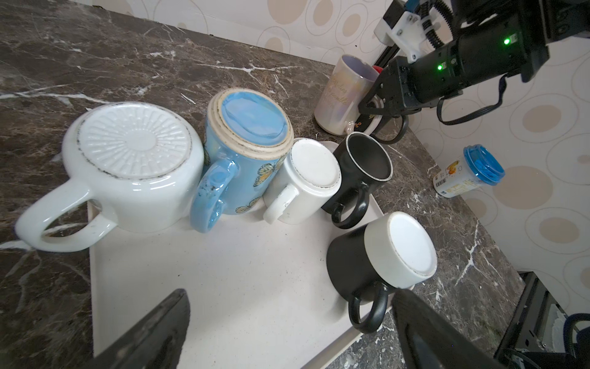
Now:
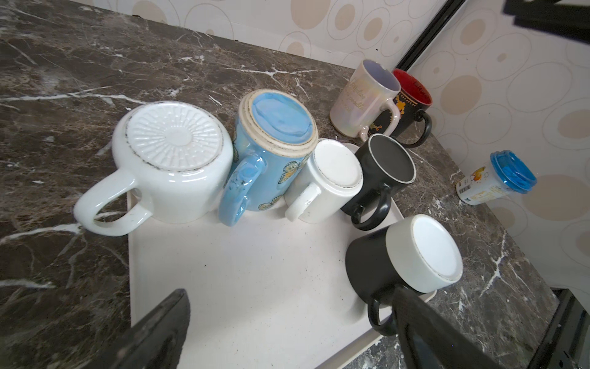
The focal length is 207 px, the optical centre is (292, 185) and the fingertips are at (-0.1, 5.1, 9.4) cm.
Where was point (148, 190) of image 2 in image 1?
[107, 200]
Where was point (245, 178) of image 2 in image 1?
[215, 183]
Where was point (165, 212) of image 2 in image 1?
[131, 221]
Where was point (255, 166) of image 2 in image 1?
[227, 170]
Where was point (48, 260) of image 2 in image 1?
out of view
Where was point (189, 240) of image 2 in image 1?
[160, 249]
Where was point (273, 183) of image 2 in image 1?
[249, 186]
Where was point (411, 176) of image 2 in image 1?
[388, 173]
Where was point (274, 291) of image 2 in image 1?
[253, 297]
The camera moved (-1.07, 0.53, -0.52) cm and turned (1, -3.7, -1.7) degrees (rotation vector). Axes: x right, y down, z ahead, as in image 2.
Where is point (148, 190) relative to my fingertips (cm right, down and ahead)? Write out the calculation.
In image 1: (107, 200)
Lens distortion: small
With the camera's turn undone = (107, 200) rotated by (-1, 3.7, 1.7) degrees = (129, 198)
Shift in x = 129 − 148 = -19 px
Pixels from centre = 129 − 292 = -163 px
Depth = (focal length × move right − pixels from centre × move ahead) ÷ shift = (207 × (-1.07) − (-163) × (-0.52)) ÷ (-19) = (-221.49 − 84.76) ÷ (-19) = -306.25 ÷ (-19) = 16.1 cm
Right of the camera = (x − centre x) × depth ÷ focal length = (148 − 292) × 16.1 ÷ 207 = -11.2 cm
Down from the camera = (y − centre y) × depth ÷ focal length = (190 − 185) × 16.1 ÷ 207 = 0.4 cm
From the fingertips = (right, down, depth) − fingertips = (-11.2, 0.4, 16.1) − (-0.1, 5.1, 9.4) = (-11.1, -4.7, 6.7) cm
Between the fingers? no
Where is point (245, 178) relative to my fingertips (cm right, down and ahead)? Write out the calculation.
In image 1: (215, 183)
Lens distortion: small
With the camera's turn undone = (215, 183) rotated by (-1, 3.7, 1.7) degrees = (230, 185)
Shift in x = 230 − 245 = -15 px
Pixels from centre = 230 − 292 = -62 px
Depth = (focal length × move right − pixels from centre × move ahead) ÷ shift = (207 × (-1.07) − (-62) × (-0.52)) ÷ (-15) = (-221.49 − 32.24) ÷ (-15) = -253.73 ÷ (-15) = 16.9 cm
Right of the camera = (x − centre x) × depth ÷ focal length = (245 − 292) × 16.9 ÷ 207 = -3.8 cm
Down from the camera = (y − centre y) × depth ÷ focal length = (178 − 185) × 16.9 ÷ 207 = -0.6 cm
From the fingertips = (right, down, depth) − fingertips = (-3.8, -0.6, 16.9) − (-0.1, 5.1, 9.4) = (-3.7, -5.7, 7.5) cm
Between the fingers? no
